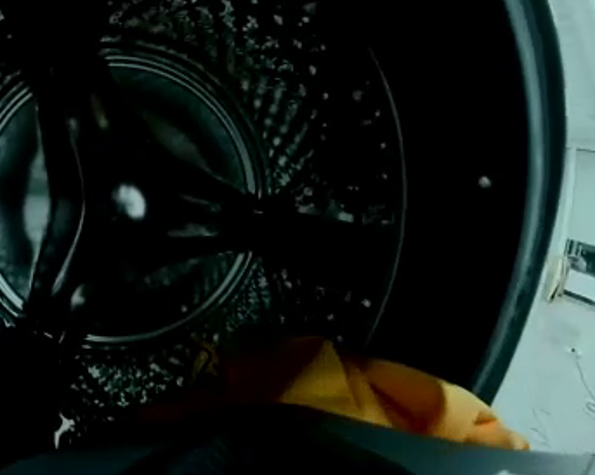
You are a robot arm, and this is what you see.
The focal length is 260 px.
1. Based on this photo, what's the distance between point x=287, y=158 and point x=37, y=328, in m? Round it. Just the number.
0.50
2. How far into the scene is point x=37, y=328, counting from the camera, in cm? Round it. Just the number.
28
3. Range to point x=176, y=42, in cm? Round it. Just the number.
34
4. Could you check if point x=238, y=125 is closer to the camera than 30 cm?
nope
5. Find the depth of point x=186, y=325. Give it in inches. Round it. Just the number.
18
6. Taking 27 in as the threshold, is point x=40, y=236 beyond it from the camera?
nope
